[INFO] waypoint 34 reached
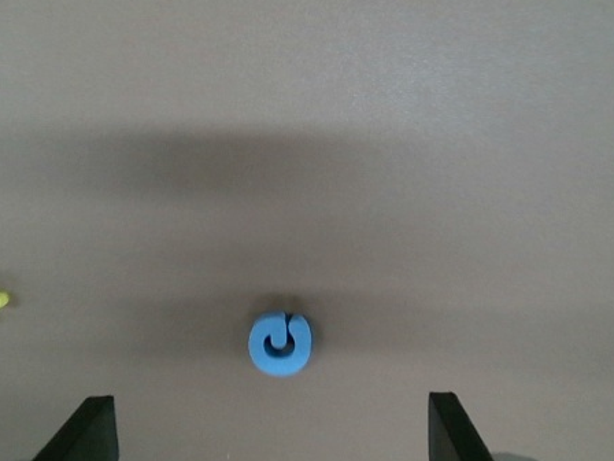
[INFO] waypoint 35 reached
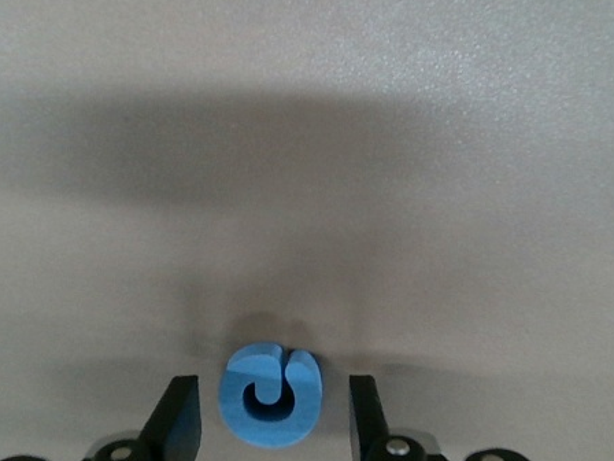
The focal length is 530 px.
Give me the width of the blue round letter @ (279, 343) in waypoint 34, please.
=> 3.2 cm
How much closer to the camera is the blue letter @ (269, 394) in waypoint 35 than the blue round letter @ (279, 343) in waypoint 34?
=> 10.7 cm
